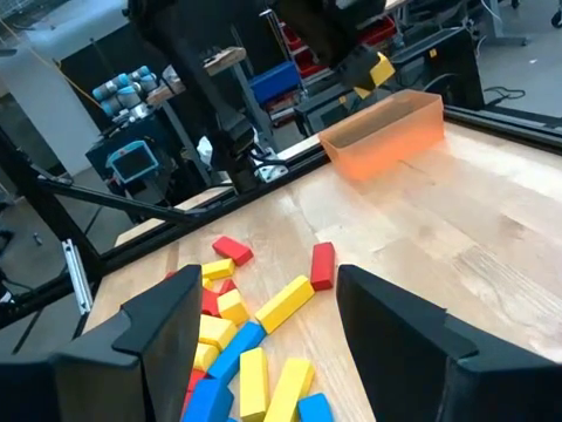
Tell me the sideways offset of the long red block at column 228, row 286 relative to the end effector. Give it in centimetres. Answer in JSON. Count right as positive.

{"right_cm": -2.3}

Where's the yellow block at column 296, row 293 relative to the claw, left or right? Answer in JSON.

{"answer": "right"}

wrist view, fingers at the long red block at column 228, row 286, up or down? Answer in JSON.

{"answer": "down"}

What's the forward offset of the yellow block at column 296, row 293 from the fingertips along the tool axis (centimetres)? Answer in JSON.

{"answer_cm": 28.8}

